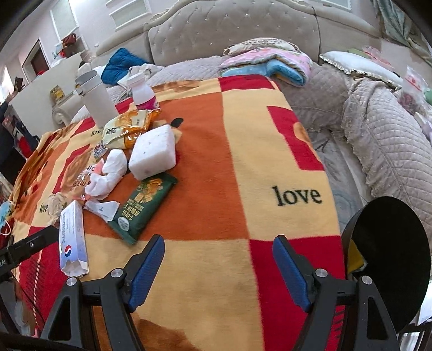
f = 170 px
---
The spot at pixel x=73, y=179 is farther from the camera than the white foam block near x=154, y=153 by 8.4cm.
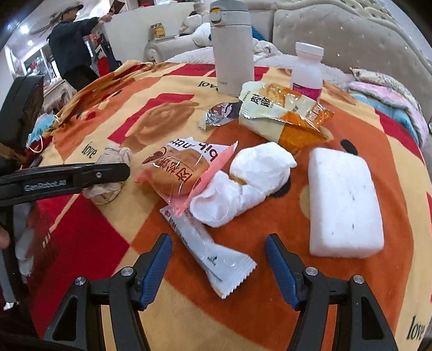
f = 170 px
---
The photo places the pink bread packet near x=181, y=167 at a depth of 12.9cm.
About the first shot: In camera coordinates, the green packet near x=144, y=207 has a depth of 18.4cm.
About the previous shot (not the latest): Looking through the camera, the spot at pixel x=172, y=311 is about 11.4cm away.
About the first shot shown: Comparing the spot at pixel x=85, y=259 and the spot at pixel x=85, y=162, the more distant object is the spot at pixel x=85, y=162.
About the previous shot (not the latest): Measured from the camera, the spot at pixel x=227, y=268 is 13.0cm away.
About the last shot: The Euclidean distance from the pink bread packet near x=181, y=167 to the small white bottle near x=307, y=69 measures 21.3cm.
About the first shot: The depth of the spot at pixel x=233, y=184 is 19.1cm.
